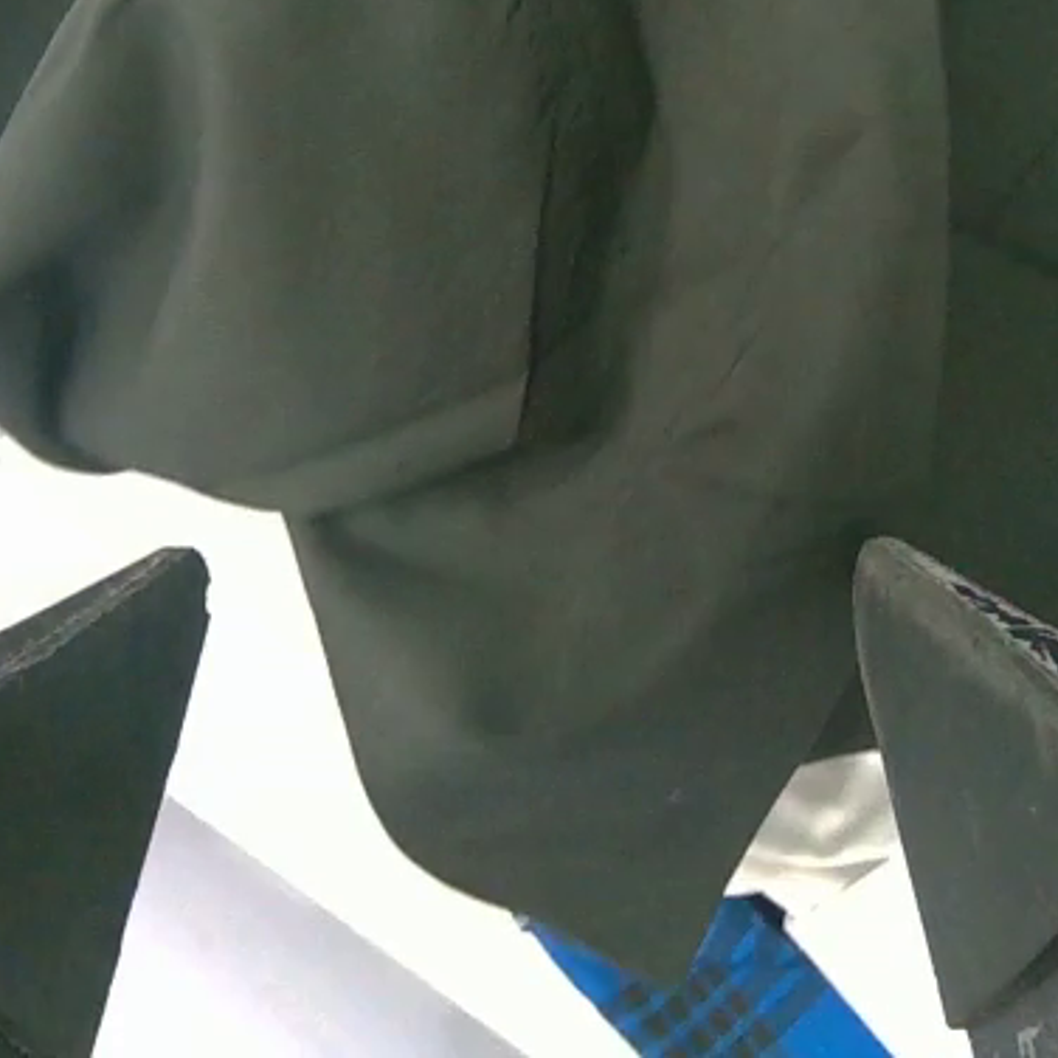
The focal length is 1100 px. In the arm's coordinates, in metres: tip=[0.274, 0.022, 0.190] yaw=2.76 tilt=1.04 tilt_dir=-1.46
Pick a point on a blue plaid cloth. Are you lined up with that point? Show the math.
Blue plaid cloth: pixel (752, 1000)
Where the gripper would land, going straight down: (683, 550)
Gap right in the picture ≈ -0.061 m, after correcting for the viewing angle (in raw pixels, the point is right of the landing spot)
Gap up in the picture ≈ -0.146 m
Picture right, in the arm's axes = (cos(yaw), sin(yaw)) = (cos(2.76), sin(2.76)) = (-0.928, 0.372)
Picture up, in the arm's axes = (-sin(yaw), cos(yaw)) = (-0.372, -0.928)
Move = gap right × picture right + gap up × picture up = -0.061 × (-0.928, 0.372) + (-0.146) × (-0.372, -0.928) = (0.111, 0.113) m
Goal = tip + move = (0.274, 0.022) + (0.111, 0.113) = (0.385, 0.135) m
Distance to move = √(0.111² + 0.113²) = 0.158 m
Lined up (within 0.02 m)? 0.158 ≥ 0.02, so no
